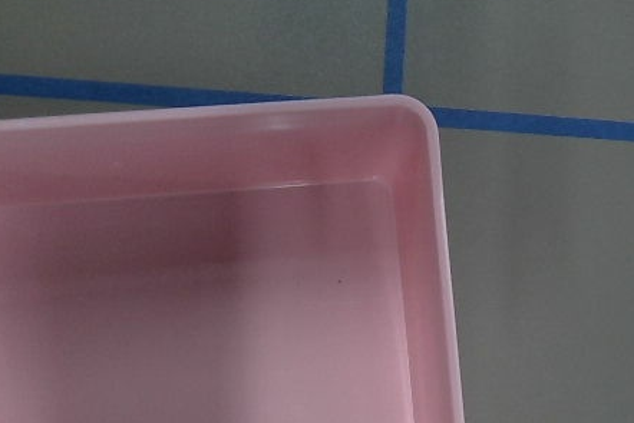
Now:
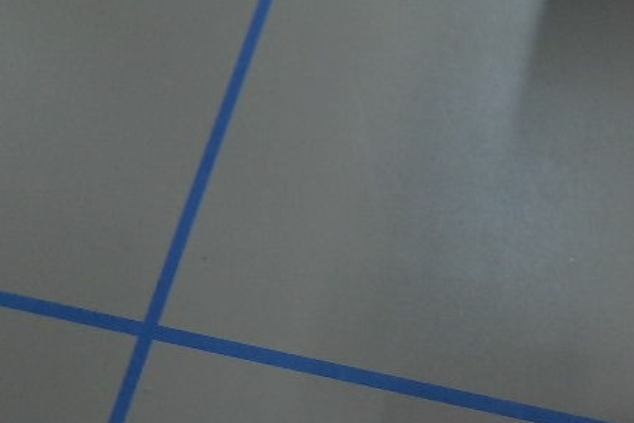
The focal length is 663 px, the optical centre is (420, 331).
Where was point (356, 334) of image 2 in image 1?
out of view
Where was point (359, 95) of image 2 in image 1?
out of view
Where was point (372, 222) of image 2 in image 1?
out of view
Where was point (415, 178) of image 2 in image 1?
out of view
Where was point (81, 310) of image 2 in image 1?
out of view
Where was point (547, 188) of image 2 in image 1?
out of view
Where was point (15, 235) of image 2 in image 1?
out of view
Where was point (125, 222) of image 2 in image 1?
out of view
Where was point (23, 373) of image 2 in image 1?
out of view
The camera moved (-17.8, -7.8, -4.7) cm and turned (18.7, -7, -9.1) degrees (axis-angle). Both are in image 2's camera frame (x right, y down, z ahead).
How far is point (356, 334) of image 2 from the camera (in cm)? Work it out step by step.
Match in image 1: out of view, so can't triangulate
Depth ≈ 43.6 cm
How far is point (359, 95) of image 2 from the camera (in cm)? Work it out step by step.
Match in image 1: out of view, so can't triangulate
Depth ≈ 48.7 cm
